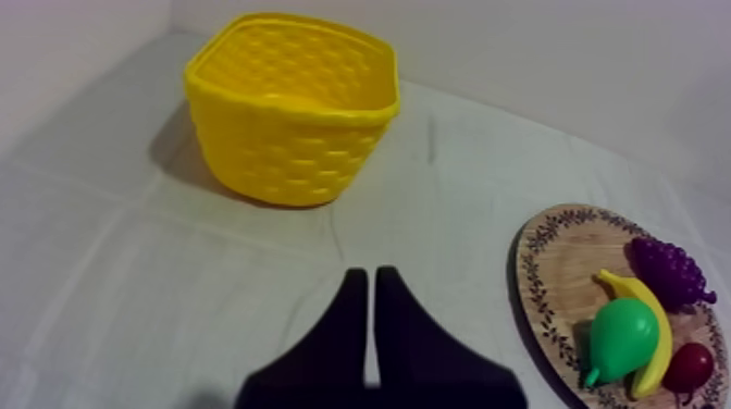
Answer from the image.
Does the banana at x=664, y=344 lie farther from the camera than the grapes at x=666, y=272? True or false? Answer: False
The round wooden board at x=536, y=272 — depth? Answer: Roughly 39.3 centimeters
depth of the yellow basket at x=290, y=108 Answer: Roughly 30.4 centimeters
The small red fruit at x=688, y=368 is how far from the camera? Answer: Roughly 30.2 centimeters
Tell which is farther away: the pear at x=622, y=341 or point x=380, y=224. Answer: Point x=380, y=224
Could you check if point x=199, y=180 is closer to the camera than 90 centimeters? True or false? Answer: True
